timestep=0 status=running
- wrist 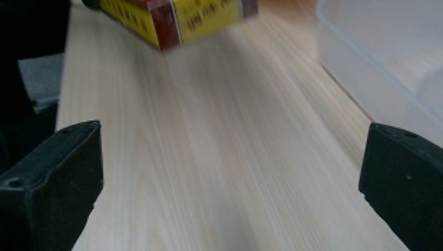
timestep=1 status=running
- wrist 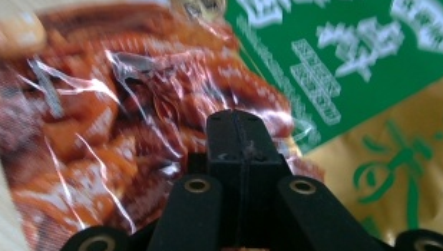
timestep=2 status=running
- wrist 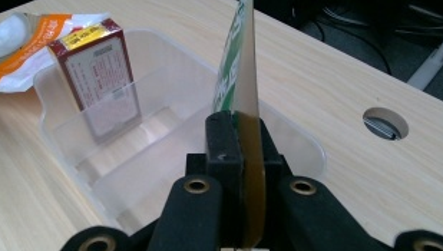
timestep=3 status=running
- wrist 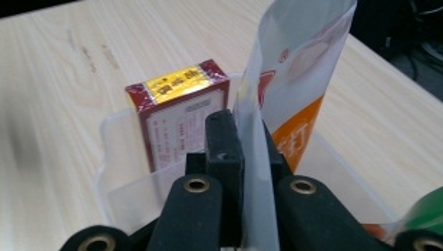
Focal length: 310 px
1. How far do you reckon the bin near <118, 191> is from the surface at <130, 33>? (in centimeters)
About 26.4 centimetres.
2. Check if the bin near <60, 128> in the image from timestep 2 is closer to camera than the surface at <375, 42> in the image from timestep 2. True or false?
True.
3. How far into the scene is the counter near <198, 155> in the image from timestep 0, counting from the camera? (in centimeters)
About 22.5 centimetres.
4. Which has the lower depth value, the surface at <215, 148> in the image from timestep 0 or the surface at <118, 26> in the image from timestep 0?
The surface at <215, 148> in the image from timestep 0.
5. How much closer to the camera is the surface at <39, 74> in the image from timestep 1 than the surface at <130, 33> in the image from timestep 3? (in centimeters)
29.2 centimetres.
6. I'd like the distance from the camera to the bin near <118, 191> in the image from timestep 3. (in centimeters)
About 21.4 centimetres.
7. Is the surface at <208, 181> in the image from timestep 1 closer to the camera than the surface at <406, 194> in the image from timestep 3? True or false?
True.
